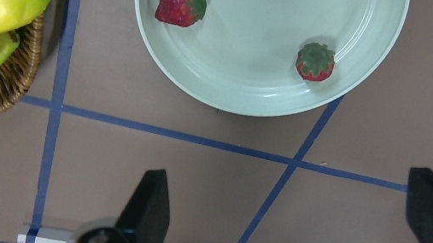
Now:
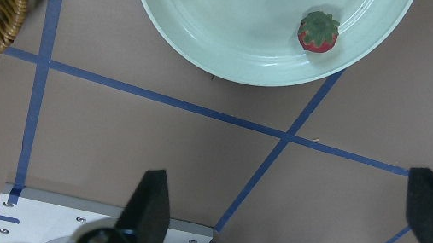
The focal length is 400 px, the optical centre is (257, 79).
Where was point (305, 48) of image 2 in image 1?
[304, 78]
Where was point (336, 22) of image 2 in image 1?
[332, 52]
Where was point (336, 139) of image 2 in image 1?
[342, 162]
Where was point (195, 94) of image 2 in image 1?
[201, 127]
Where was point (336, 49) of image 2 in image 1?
[334, 77]
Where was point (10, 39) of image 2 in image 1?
[25, 89]
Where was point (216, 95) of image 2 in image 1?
[222, 128]
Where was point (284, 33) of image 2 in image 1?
[283, 65]
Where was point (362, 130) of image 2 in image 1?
[367, 151]
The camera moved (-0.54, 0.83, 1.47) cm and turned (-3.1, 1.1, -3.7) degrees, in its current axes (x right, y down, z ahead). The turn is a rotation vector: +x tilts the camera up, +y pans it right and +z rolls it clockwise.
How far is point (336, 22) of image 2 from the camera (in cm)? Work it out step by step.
Same point in image 1: (332, 52)
Lens distortion: small
Without the rotation = (332, 52) rotated by (3.1, -1.1, 3.7) degrees = (327, 35)
Parallax in y = 35 − 22 = 13 px
Pixels from centre = 35 − 79 = -44 px
Depth = (focal length × move down − pixels from centre × move ahead) ÷ parallax = (400 × 0.83 − (-44) × 1.47) ÷ 13 = (332 − (-64.68)) ÷ 13 = 396.68 ÷ 13 = 30.5 cm
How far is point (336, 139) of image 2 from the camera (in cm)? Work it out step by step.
Same point in image 1: (342, 162)
Lens distortion: small
Without the rotation = (342, 162) rotated by (3.1, -1.1, 3.7) degrees = (328, 144)
Parallax in x = 328 − 336 = -8 px, too small to triangulate
Depth ≈ 41.6 cm
